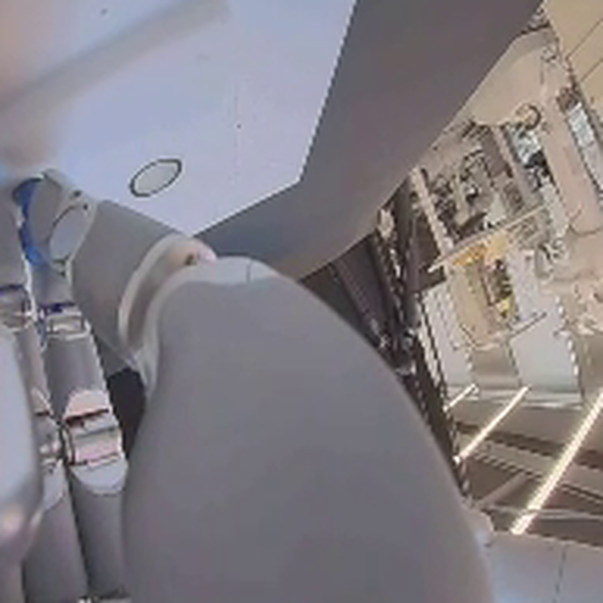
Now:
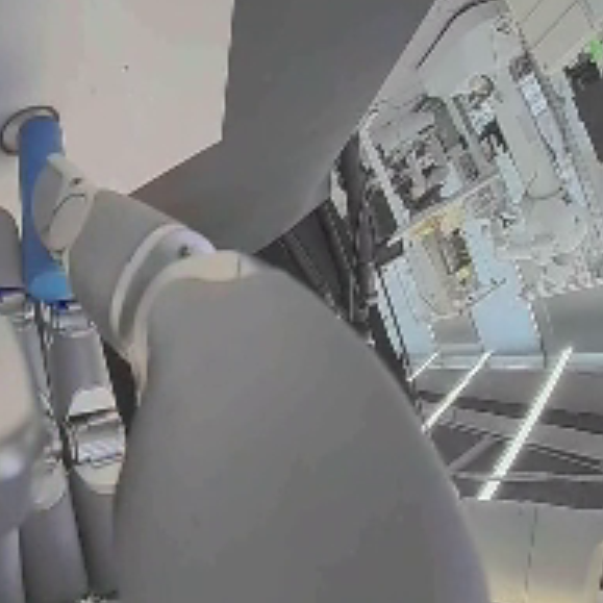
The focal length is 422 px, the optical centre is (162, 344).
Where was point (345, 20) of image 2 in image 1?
[418, 84]
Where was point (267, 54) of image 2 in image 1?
[350, 114]
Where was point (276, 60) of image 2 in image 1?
[356, 119]
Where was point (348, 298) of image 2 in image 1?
[391, 327]
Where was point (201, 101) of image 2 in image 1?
[289, 153]
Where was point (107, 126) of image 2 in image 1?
[212, 173]
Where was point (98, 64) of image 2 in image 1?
[218, 124]
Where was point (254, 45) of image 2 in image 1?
[341, 107]
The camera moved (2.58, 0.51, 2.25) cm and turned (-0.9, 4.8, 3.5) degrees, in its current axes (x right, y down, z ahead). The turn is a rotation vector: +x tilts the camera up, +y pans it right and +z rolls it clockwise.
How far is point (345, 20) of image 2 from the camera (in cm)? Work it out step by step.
Match in image 1: (418, 84)
Lens distortion: too large to triangulate
Estimated depth ≈ 18.0 cm
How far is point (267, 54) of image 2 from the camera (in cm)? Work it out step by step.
Match in image 1: (350, 114)
Lens distortion: too large to triangulate
Estimated depth ≈ 17.8 cm
